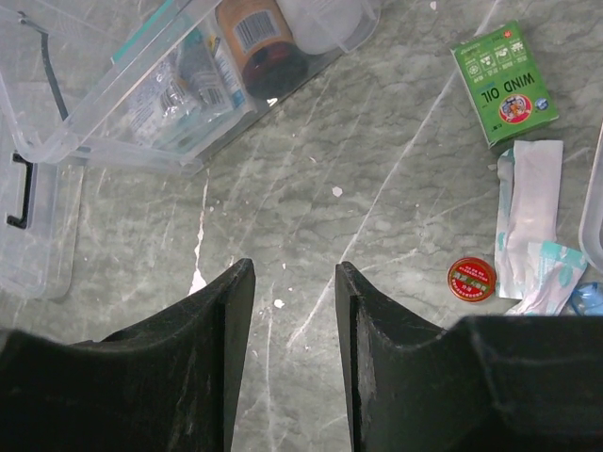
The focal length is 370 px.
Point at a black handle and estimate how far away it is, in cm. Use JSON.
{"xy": [15, 221], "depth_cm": 39.8}
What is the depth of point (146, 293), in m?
0.341
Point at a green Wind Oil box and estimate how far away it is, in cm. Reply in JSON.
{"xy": [510, 96], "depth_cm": 19.2}
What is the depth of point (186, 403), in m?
0.068
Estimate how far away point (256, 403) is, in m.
0.287
